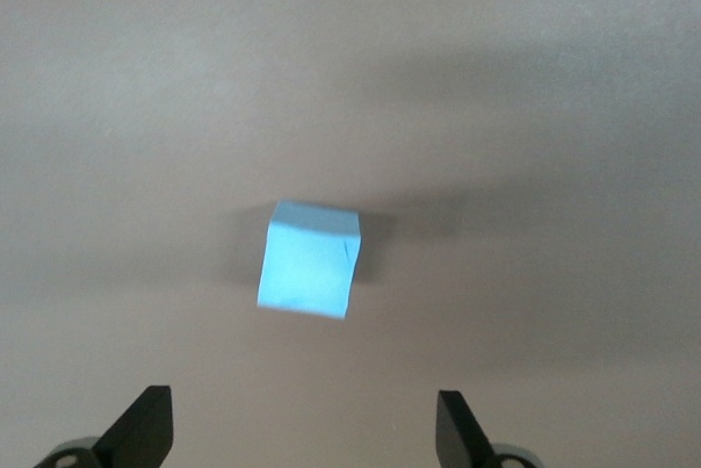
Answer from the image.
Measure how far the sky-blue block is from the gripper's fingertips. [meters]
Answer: 0.146
